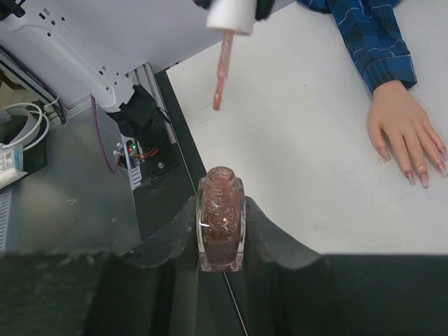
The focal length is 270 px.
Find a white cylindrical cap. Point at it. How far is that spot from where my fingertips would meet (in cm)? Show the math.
Where the fingertips would meet: pixel (222, 203), depth ≈ 14.9 cm
White cylindrical cap: pixel (229, 12), depth ≈ 8.4 cm
Forward = object depth − fingertip depth = 8.4 − 14.9 = -6.5 cm
Right of the fingertips ≈ 0.3 cm
Down from the fingertips ≈ -6.6 cm
Distance = √(forward² + right² + down²) = √((-6.5)² + 0.3² + (-6.6)²) = 9.3 cm
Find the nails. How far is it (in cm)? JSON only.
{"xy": [424, 180], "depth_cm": 41.1}
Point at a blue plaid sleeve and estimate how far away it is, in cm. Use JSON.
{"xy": [367, 31], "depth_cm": 55.5}
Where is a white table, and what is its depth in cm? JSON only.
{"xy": [301, 140], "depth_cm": 52.1}
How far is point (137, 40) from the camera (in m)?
0.754
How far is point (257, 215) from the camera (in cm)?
11.4
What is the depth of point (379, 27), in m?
0.566
